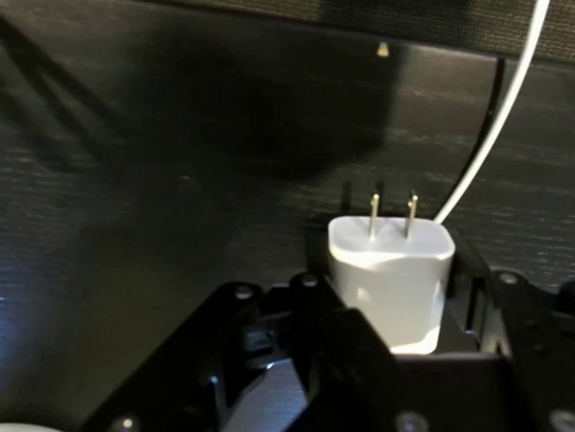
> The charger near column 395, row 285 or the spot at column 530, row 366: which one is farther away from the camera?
The charger near column 395, row 285.
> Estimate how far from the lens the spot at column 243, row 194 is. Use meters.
0.173m.
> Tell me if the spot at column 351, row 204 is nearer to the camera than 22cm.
Yes.
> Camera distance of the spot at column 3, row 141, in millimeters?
164mm.
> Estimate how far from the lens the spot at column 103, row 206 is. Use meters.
0.175m.
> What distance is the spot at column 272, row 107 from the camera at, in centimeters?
15.7cm.
